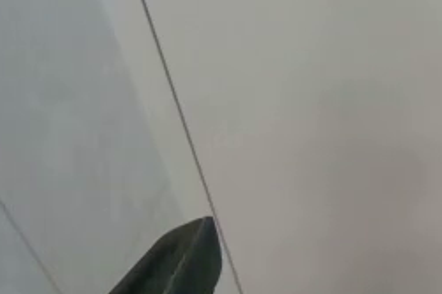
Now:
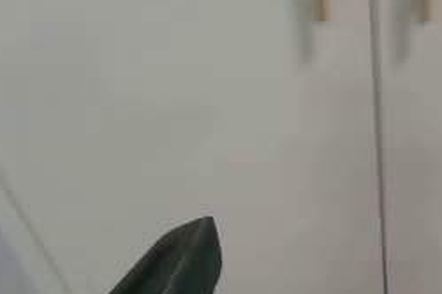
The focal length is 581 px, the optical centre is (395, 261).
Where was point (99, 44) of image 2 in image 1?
[339, 41]
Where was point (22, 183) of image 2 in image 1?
[222, 184]
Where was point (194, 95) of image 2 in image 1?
[423, 90]
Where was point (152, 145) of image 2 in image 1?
[366, 141]
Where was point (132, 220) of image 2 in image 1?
[326, 219]
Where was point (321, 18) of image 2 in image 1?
out of view
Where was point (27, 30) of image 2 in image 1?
[268, 28]
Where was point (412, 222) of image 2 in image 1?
out of view
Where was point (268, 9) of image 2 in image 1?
out of view
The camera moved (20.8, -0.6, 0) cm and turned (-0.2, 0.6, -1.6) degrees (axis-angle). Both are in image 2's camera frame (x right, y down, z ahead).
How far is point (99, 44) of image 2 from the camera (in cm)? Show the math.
In image 1: (339, 41)
Lens distortion: small
With the camera's turn undone = (339, 41) rotated by (0.2, -0.6, 1.6) degrees = (339, 37)
Parallax in x = 339 - 99 = 240 px
Pixels from centre = 339 - 395 = -56 px
Depth = (focal length * move right - pixels from centre * move ahead) / parallax = (581 * 20.8 - (-56) * 0) / 240 = (12084.8 - 0) / 240 = 12084.8 / 240 = 50.4 cm
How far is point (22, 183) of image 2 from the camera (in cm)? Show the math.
In image 1: (222, 184)
Lens distortion: too large to triangulate
Depth ≈ 60.6 cm
